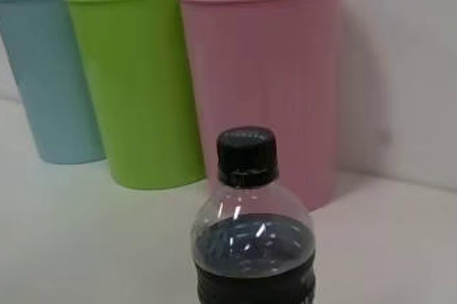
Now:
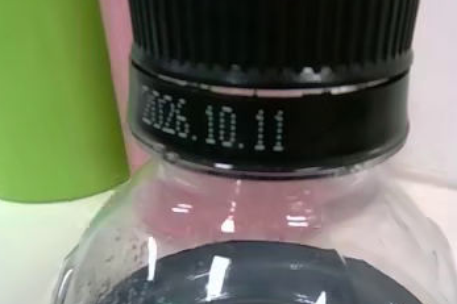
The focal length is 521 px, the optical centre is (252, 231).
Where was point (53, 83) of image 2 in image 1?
[161, 114]
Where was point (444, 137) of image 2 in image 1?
[422, 152]
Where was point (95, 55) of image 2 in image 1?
[187, 97]
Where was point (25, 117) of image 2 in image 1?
[143, 135]
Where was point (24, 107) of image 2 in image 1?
[143, 128]
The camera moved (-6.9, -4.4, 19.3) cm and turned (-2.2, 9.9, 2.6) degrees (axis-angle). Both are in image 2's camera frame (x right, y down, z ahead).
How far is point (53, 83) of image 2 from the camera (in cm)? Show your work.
Same point in image 1: (161, 114)
Lens distortion: small
Corrected for the turn = (161, 114) rotated by (2.2, -9.9, -2.6) degrees = (57, 93)
Shift in y = 93 - 83 = 10 px
Pixels from centre = 93 - 231 = -138 px
Depth = (focal length * move down - pixels from centre * move ahead) / shift = (521 * (-4.4) - (-138) * 19.3) / 10 = (-2292.4 - (-2663.4)) / 10 = 371 / 10 = 37.1 cm
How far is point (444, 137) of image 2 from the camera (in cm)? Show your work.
Same point in image 1: (422, 152)
Lens distortion: small
Corrected for the turn = (422, 152) rotated by (2.2, -9.9, -2.6) degrees = (324, 129)
Shift in x = 324 - 444 = -120 px
Pixels from centre = 324 - 252 = 72 px
Depth = (focal length * move right - pixels from centre * move ahead) / shift = (521 * (-6.9) - 72 * 19.3) / (-120) = (-3594.9 - 1389.6) / (-120) = -4984.5 / (-120) = 41.5 cm
